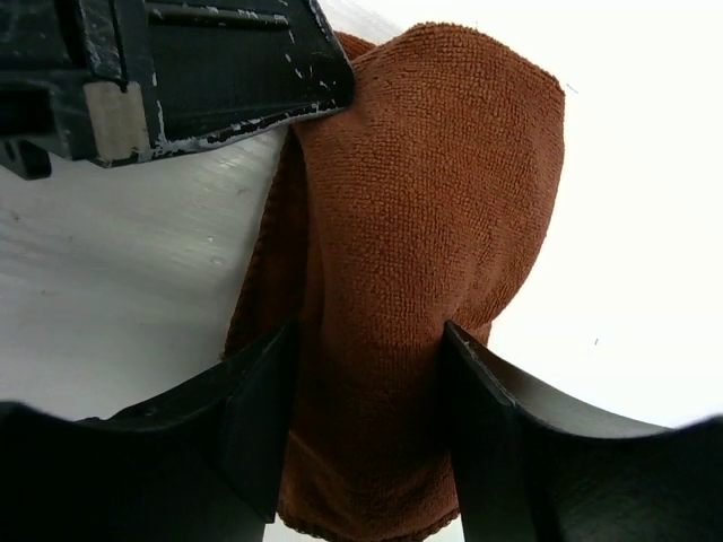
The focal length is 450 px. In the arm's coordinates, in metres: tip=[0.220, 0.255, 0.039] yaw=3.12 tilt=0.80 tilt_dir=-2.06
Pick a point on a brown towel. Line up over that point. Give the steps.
Brown towel: pixel (410, 203)
Going straight down, the gripper lands at: (366, 331)
Error right in the image ≈ -0.001 m
Error up in the image ≈ 0.043 m
Image right, in the arm's axes = (cos(yaw), sin(yaw)) = (cos(3.12), sin(3.12)) = (-1.000, 0.022)
Image up, in the arm's axes = (-sin(yaw), cos(yaw)) = (-0.022, -1.000)
Move = error right × image right + error up × image up = -0.001 × (-1.000, 0.022) + 0.043 × (-0.022, -1.000) = (0.000, -0.043) m
New position = tip + move = (0.220, 0.255) + (0.000, -0.043) = (0.220, 0.212) m
Length of the move = √(0.000² + (-0.043)²) = 0.043 m
Already lined up (within 0.02 m)? 0.043 ≥ 0.02, so no
